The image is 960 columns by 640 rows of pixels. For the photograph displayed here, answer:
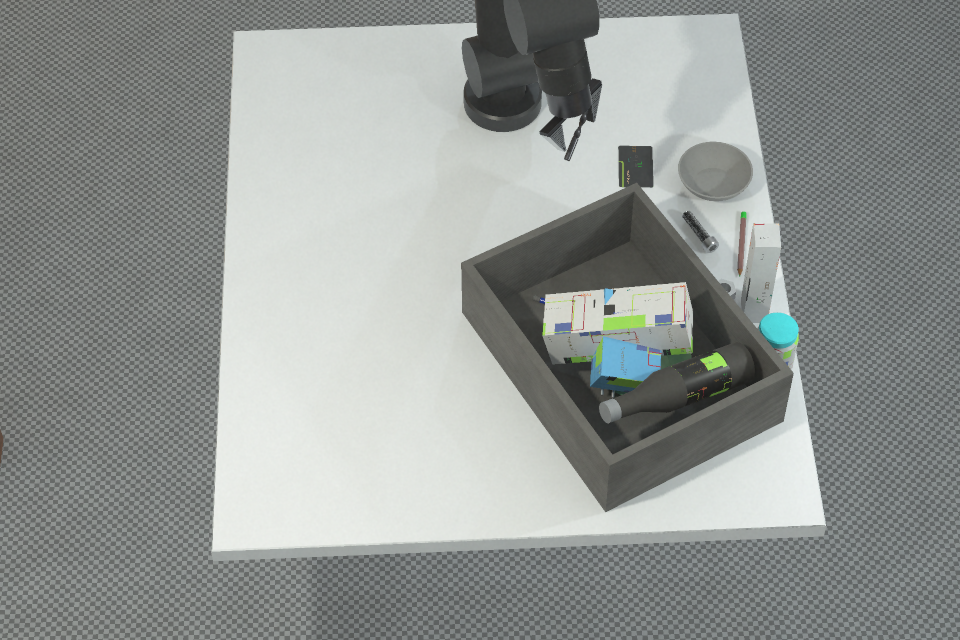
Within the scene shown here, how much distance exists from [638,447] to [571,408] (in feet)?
0.357

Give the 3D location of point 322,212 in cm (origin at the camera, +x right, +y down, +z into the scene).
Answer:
(-24.4, -16.6, 307.5)

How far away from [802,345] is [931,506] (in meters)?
0.426

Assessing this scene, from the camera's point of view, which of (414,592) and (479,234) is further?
(414,592)

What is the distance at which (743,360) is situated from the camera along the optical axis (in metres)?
2.774

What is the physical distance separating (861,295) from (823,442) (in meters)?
0.372

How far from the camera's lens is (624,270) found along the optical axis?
9.839ft

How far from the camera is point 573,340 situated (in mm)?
2799

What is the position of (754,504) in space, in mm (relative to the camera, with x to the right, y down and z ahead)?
(380, 256, 2755)

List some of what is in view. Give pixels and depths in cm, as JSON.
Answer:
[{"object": "bolt", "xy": [701, 232], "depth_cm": 302.1}, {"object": "bowl", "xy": [715, 171], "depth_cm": 311.4}]

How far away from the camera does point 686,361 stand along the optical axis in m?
2.762

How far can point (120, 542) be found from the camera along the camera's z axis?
12.102 ft

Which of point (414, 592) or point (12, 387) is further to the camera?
point (12, 387)

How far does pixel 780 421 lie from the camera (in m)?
2.831

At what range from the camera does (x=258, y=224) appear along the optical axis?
10.043 ft

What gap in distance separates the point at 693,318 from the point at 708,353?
16.9 centimetres

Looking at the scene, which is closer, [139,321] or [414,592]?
[414,592]

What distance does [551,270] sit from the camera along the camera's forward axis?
9.766ft
